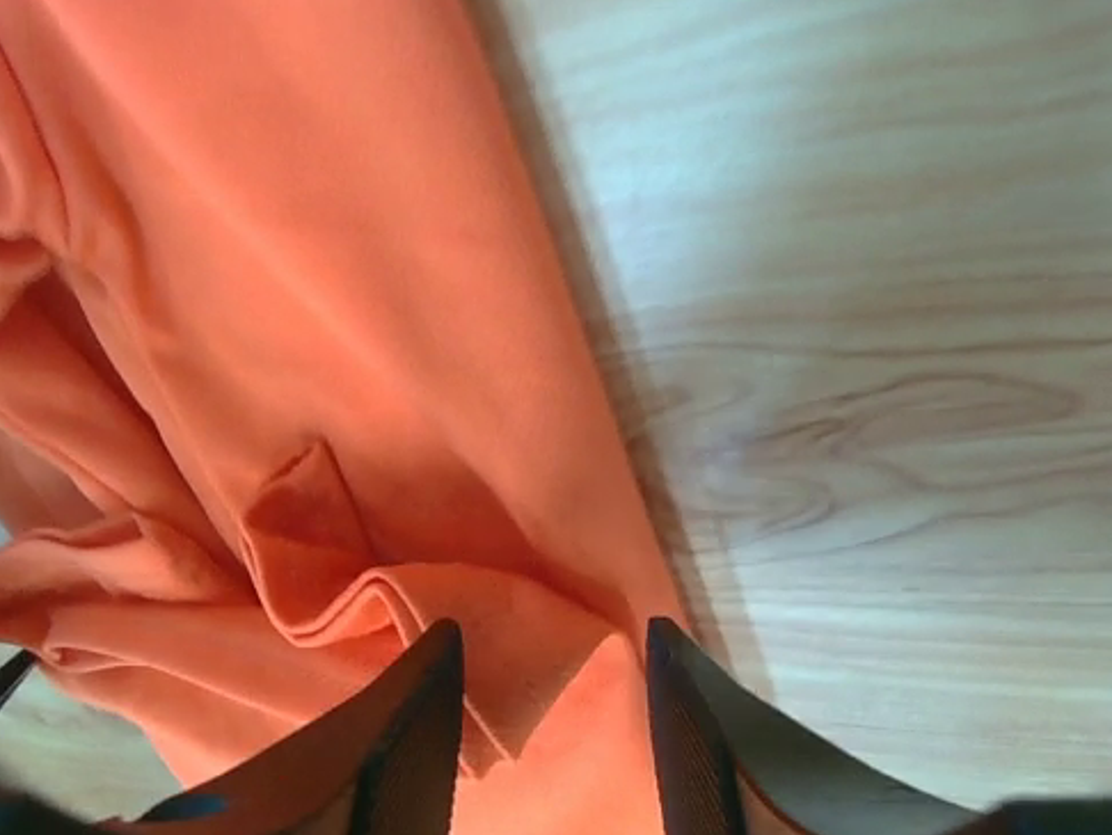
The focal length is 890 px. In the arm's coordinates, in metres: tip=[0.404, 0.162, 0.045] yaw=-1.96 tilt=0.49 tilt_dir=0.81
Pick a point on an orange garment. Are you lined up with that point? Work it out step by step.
Orange garment: pixel (197, 266)
Where the gripper would land: (597, 573)
Error right in the picture ≈ -0.084 m
Error up in the picture ≈ 0.042 m
Picture right, in the arm's axes = (cos(yaw), sin(yaw)) = (cos(-1.96), sin(-1.96)) = (-0.379, -0.925)
Picture up, in the arm's axes = (-sin(yaw), cos(yaw)) = (0.925, -0.379)
Move = error right * picture right + error up * picture up = -0.084 * (-0.379, -0.925) + 0.042 * (0.925, -0.379) = (0.071, 0.062) m
New position = tip + move = (0.404, 0.162) + (0.071, 0.062) = (0.475, 0.224) m
Distance to move = sqrt(0.071^2 + 0.062^2) = 0.094 m
Lined up (within 0.02 m)? 0.094 >= 0.02, so no
